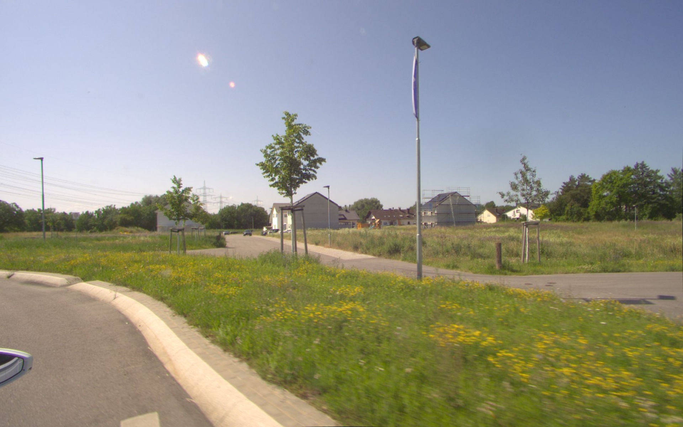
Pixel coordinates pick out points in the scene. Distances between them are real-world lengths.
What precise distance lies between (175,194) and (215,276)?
12365 millimetres

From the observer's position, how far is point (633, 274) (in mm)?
11552

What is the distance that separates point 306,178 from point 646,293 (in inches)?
365

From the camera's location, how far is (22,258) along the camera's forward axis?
38.2 ft

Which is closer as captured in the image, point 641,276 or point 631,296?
point 631,296

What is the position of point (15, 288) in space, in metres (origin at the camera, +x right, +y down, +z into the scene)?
(-7.78, 1.56, 8.32)

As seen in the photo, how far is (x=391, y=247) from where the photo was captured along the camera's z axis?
1955 cm

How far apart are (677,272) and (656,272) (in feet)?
2.04

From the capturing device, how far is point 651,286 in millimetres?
9428

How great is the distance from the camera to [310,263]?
897 cm

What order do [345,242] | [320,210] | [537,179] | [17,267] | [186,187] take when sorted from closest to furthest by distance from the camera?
[17,267] < [537,179] < [186,187] < [345,242] < [320,210]

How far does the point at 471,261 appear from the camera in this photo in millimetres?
13894

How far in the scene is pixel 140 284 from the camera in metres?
7.48

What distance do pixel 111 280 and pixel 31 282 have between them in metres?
2.85

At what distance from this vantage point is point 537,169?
1425 centimetres

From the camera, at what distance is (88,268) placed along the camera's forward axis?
9562 mm

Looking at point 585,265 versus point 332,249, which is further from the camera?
point 332,249

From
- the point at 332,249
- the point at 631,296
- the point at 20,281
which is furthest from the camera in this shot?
the point at 332,249

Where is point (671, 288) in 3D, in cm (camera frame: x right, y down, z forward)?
(858, 172, 910)

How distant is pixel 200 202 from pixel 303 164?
82.3 ft

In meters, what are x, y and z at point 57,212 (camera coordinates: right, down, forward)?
(-38.18, -0.90, 46.82)

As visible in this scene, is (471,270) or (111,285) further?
(471,270)

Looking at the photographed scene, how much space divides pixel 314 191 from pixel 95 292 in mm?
69593
